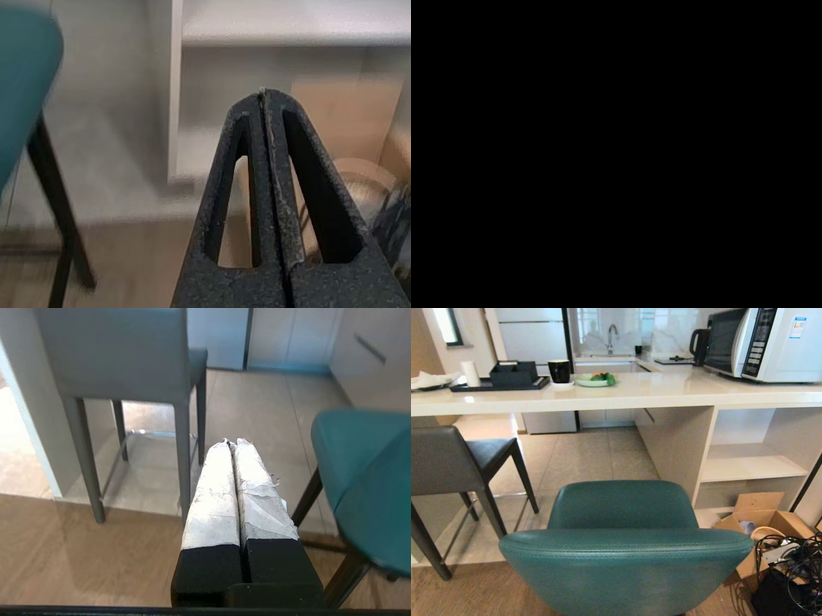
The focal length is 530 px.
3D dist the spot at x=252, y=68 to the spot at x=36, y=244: 0.7 m
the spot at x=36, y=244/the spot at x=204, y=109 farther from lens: the spot at x=204, y=109
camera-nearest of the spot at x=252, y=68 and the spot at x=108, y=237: the spot at x=108, y=237
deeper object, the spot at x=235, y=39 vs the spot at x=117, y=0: the spot at x=117, y=0
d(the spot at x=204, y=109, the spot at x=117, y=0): 0.9 m
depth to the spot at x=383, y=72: 1.3 m
